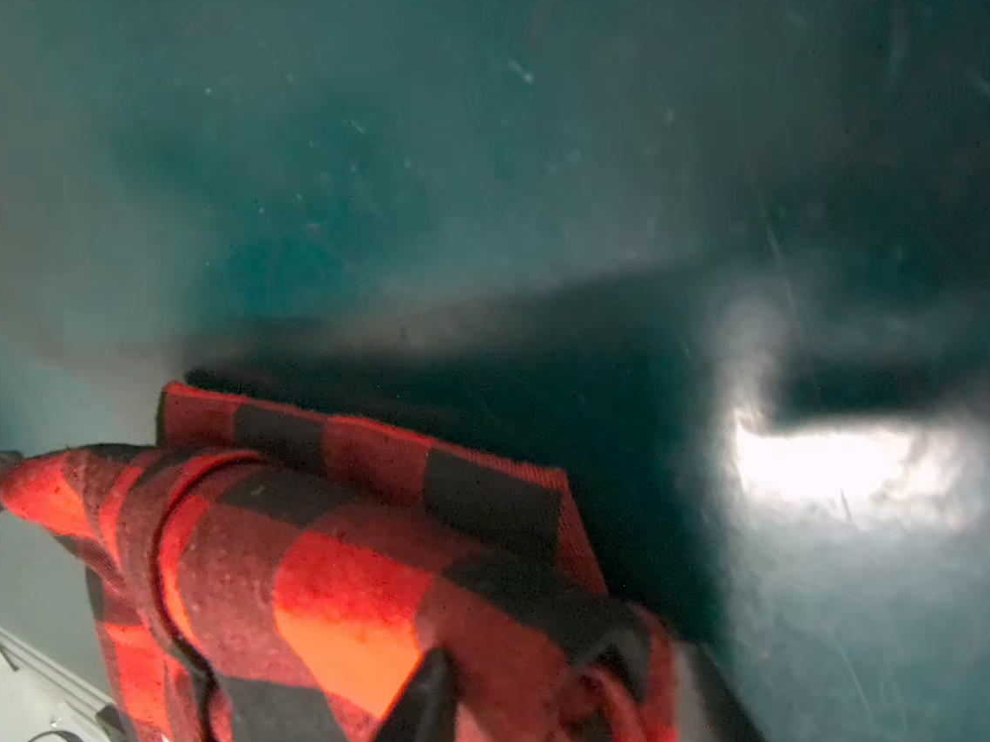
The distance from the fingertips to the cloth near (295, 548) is 6.2 centimeters.
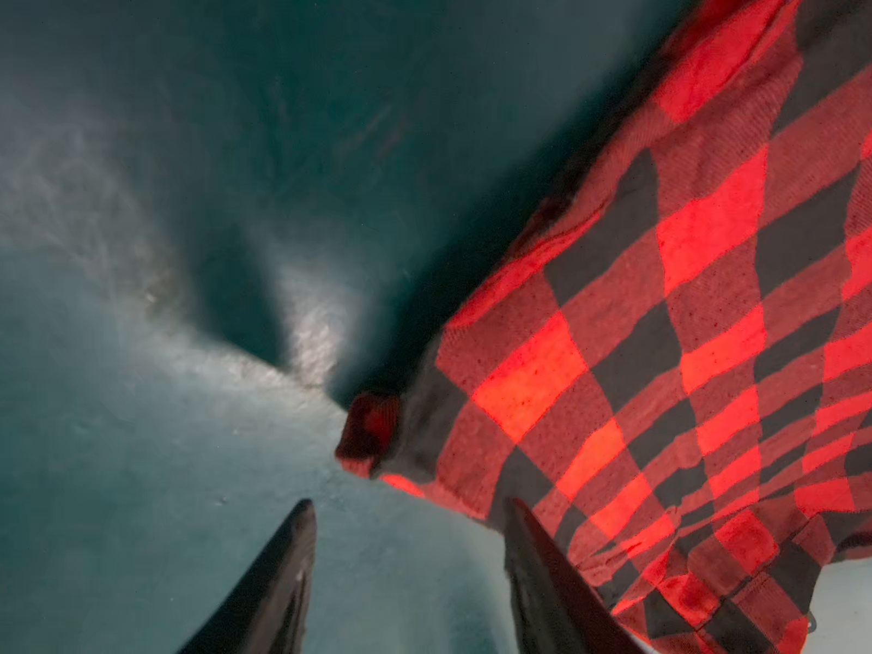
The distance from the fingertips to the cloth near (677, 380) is 14.8 centimeters.
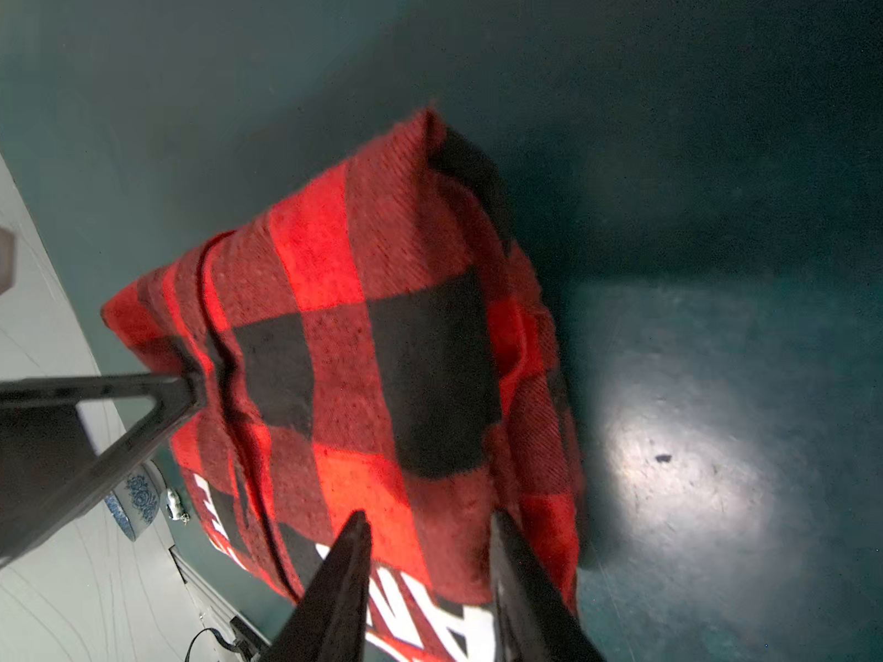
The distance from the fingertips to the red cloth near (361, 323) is 5.2 centimeters.
